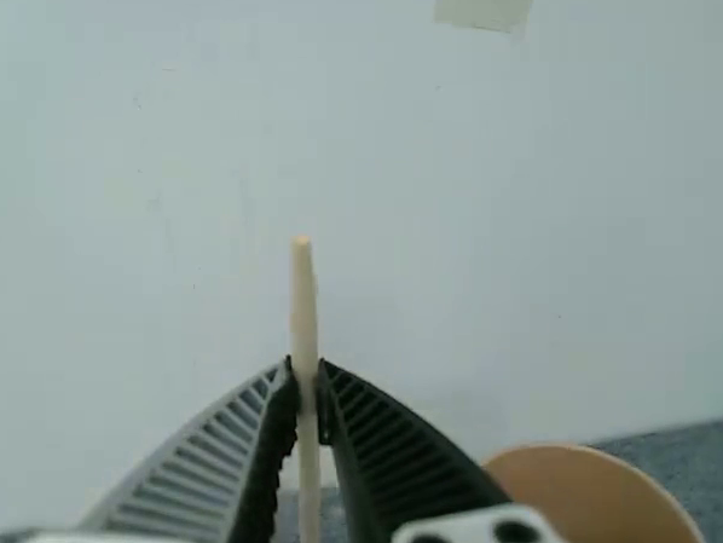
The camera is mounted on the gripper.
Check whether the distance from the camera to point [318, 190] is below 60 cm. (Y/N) Y
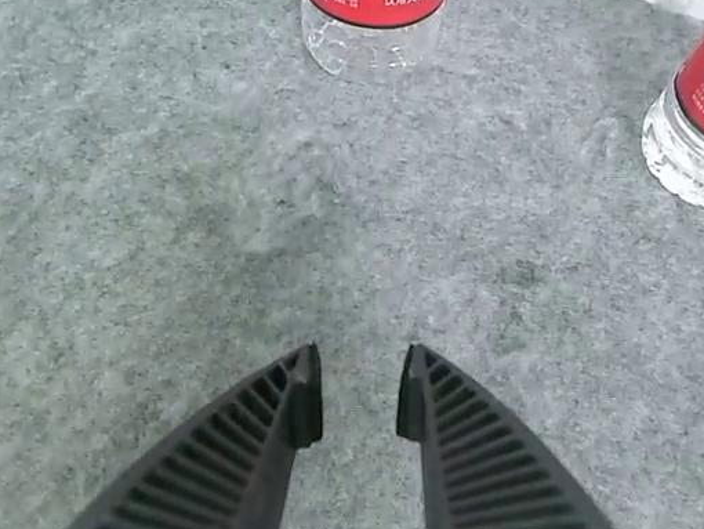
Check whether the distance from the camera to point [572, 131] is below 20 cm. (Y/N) N
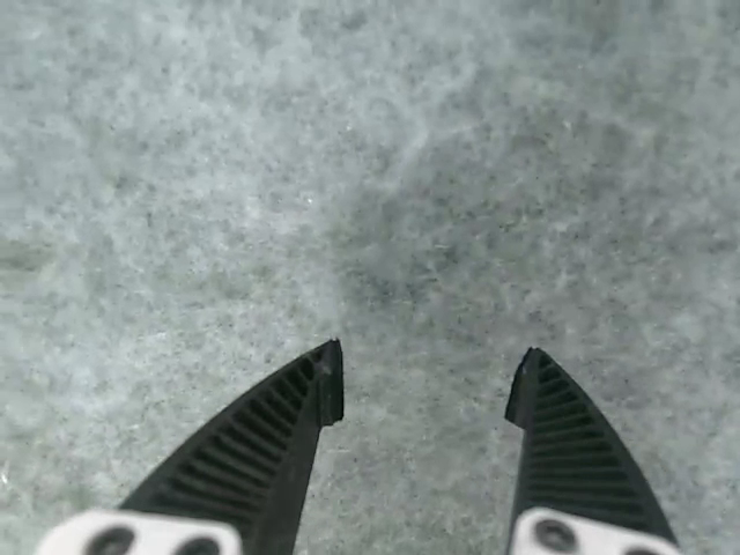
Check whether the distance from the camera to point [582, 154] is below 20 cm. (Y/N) Y
